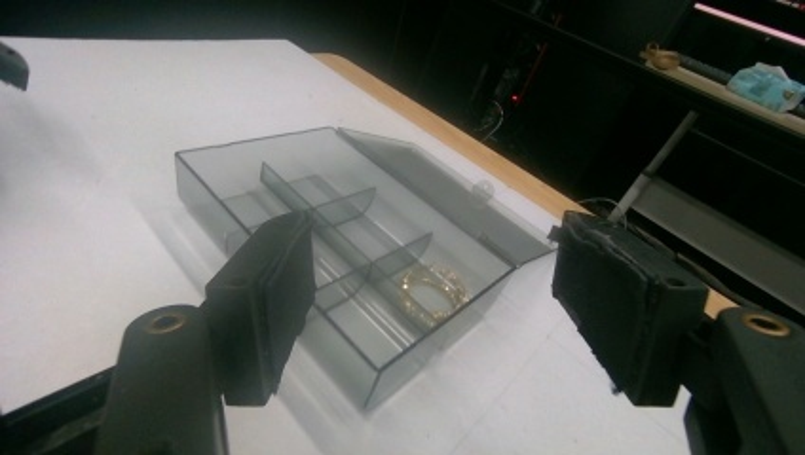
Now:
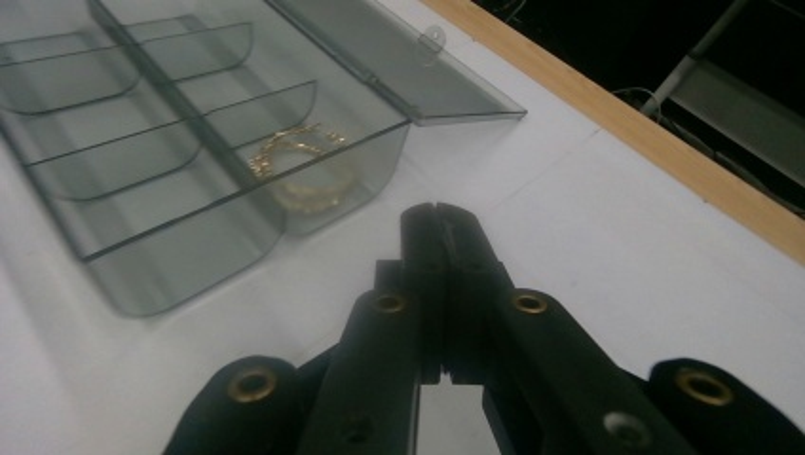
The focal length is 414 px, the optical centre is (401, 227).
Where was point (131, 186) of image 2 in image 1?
[322, 313]
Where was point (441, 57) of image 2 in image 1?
[489, 203]
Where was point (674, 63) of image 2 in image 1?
[632, 179]
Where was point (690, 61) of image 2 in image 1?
[645, 178]
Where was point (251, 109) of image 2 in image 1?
[397, 255]
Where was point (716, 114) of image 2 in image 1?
[673, 222]
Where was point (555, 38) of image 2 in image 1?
[527, 154]
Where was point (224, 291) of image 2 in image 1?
[405, 390]
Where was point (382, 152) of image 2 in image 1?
[498, 288]
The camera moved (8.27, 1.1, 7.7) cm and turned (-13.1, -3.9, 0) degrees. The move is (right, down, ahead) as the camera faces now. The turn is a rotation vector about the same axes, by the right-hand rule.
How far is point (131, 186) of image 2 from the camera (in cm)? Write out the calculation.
Match in image 1: (322, 313)
Lens distortion: small
With the camera's turn undone = (322, 313) rotated by (13.1, 3.9, 0) degrees = (352, 217)
Parallax in x = 352 − 131 = 221 px
Pixels from centre = 352 − 401 = -49 px
Depth = (focal length × move right − pixels from centre × move ahead) ÷ parallax = (414 × 8.27 − (-49) × 7.7) ÷ 221 = (3423.78 − (-377.3)) ÷ 221 = 3801.08 ÷ 221 = 17.2 cm
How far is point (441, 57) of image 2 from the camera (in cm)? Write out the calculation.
Match in image 1: (489, 203)
Lens distortion: small
With the camera's turn undone = (489, 203) rotated by (13.1, 3.9, 0) degrees = (523, 104)
Parallax in x = 523 − 441 = 82 px
Pixels from centre = 523 − 401 = 122 px
Depth = (focal length × move right − pixels from centre × move ahead) ÷ parallax = (414 × 8.27 − 122 × 7.7) ÷ 82 = (3423.78 − 939.4) ÷ 82 = 2484.38 ÷ 82 = 30.3 cm
